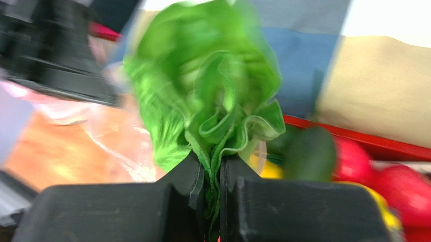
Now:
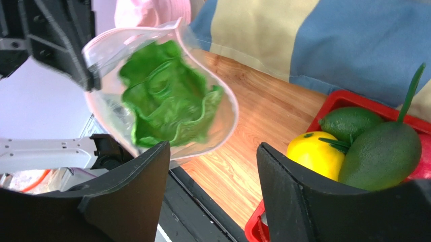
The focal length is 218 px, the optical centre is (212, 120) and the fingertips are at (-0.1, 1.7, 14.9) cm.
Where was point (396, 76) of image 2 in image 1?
[301, 88]
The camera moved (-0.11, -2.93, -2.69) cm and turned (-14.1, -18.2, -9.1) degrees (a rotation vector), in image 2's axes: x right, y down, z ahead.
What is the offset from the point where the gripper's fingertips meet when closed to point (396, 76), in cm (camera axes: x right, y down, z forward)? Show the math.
Same point in image 1: (301, 88)
Lens distortion: small
With the camera's turn undone = (301, 88) rotated by (14.1, 18.2, 9.1) degrees = (419, 41)
Disparity in y = 41 - 76 = -35 px
Pixels from centre = 41 - 120 = -79 px
Depth = (focal length × move down - pixels from centre × move ahead) / disparity = (218 × (-2.93) - (-79) × (-2.69)) / (-35) = (-638.74 - 212.51) / (-35) = -851.25 / (-35) = 24.3 cm
Right of the camera ≈ 20.8 cm
Down from the camera ≈ -4.9 cm
Offset = (right, down, depth) - fingertips = (20.8, -4.9, 24.3) - (-0.1, 1.7, 14.9) = (20.9, -6.6, 9.4) cm
Is that point where the fingertips would close? no
